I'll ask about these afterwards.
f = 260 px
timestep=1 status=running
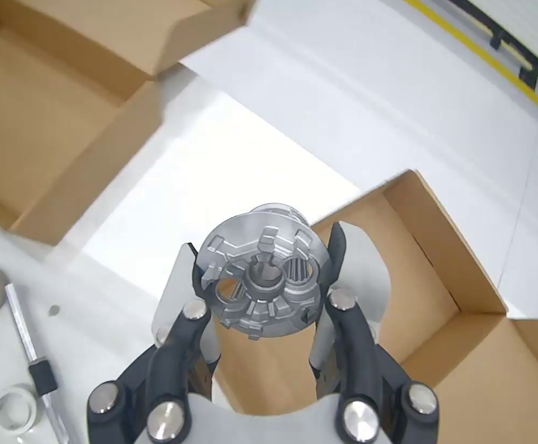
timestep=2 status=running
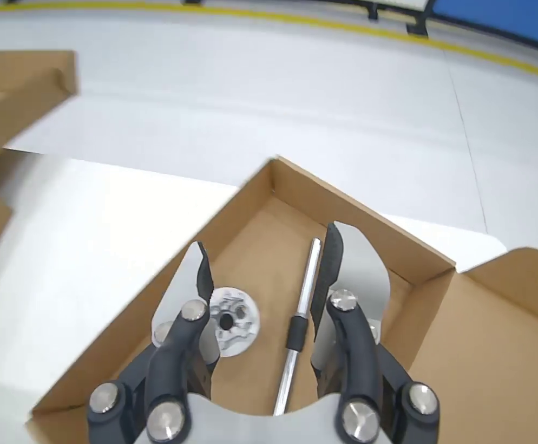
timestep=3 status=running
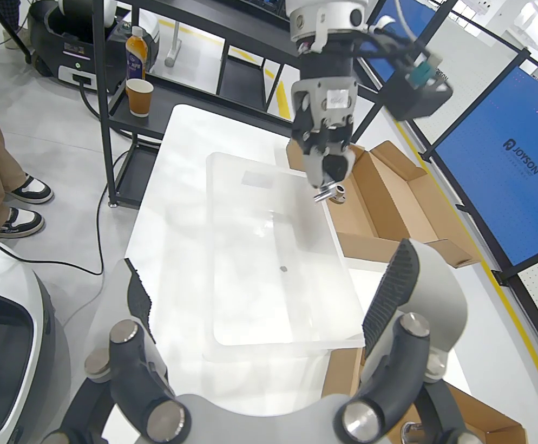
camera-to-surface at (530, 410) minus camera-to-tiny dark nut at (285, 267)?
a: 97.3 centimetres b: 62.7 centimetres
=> b: 62.7 centimetres
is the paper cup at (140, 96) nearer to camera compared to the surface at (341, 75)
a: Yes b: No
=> b: No
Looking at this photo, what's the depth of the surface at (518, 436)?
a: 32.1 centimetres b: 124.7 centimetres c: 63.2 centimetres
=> a: 32.1 centimetres
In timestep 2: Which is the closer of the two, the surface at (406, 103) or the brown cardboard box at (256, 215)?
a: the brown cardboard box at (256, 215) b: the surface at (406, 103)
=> a: the brown cardboard box at (256, 215)
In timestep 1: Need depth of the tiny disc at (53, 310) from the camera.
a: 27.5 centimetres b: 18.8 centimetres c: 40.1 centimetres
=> a: 27.5 centimetres
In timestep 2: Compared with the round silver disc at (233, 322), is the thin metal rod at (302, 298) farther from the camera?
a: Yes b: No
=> a: Yes
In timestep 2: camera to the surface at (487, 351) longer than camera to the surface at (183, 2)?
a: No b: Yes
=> a: No
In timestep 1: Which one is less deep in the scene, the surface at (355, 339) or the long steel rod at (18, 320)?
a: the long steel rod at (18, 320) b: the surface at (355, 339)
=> b: the surface at (355, 339)
